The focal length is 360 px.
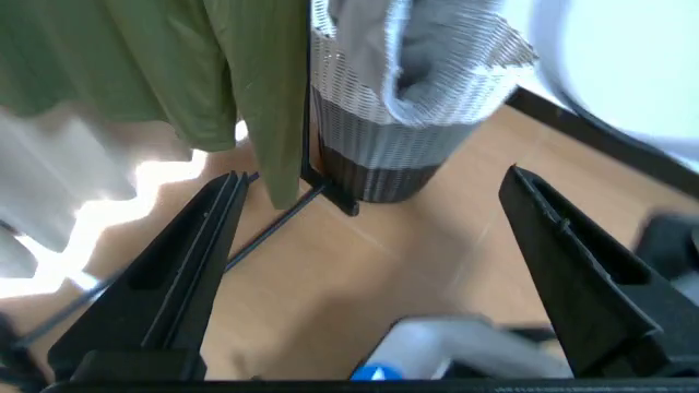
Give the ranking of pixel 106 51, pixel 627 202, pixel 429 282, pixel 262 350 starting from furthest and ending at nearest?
pixel 627 202
pixel 429 282
pixel 262 350
pixel 106 51

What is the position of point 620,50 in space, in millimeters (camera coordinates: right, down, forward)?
(811, -435, 1050)

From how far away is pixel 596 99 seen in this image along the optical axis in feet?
3.829

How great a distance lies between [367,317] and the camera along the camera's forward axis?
0.801 m

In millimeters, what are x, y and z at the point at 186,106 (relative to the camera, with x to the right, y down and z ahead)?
(-216, -122, 475)

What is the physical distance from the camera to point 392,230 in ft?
3.064

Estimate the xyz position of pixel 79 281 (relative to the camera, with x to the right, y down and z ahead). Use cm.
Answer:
(-57.6, 18.0, 75.8)

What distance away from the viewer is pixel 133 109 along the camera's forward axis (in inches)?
19.89

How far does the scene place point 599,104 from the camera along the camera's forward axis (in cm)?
117.3

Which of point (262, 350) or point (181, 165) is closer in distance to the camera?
point (262, 350)

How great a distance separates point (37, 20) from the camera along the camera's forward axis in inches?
16.38

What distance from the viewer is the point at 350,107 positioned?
2.277 ft

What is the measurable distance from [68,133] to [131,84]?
32.0 centimetres

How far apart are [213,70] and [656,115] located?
1289 mm

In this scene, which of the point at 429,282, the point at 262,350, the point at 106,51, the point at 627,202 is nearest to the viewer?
the point at 106,51

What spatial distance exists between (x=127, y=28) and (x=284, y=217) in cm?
57.9

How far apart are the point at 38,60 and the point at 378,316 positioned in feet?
2.416

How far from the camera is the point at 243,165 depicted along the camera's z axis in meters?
0.993

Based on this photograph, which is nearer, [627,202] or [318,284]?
[318,284]

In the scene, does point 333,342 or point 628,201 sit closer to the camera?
point 333,342

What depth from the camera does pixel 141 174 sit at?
2.856 feet

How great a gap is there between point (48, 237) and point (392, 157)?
2.521ft

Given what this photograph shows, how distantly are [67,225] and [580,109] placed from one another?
5.046 ft
